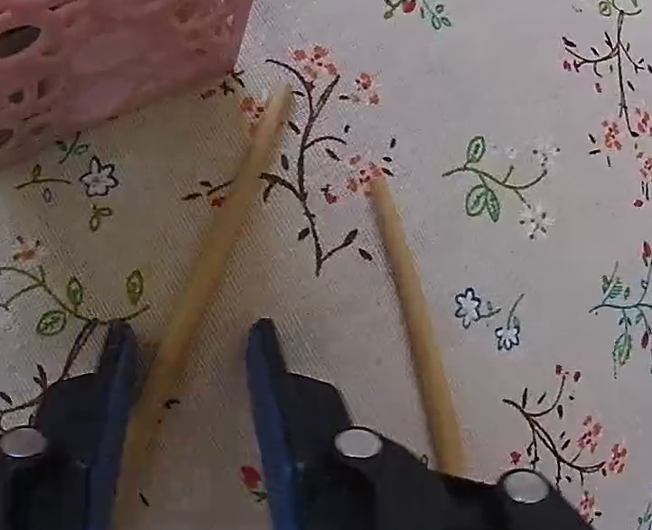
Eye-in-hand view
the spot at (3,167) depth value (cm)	11.3
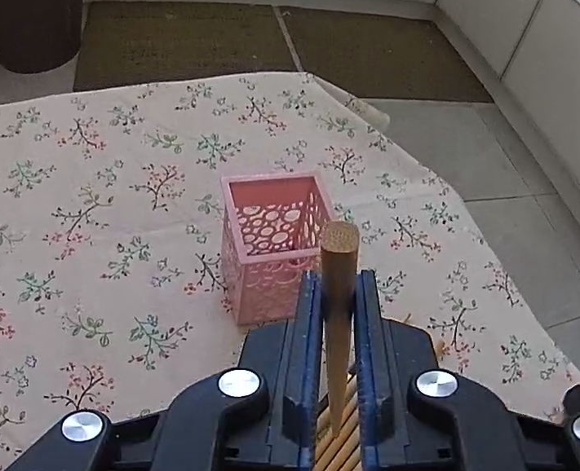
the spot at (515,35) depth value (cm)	100.2
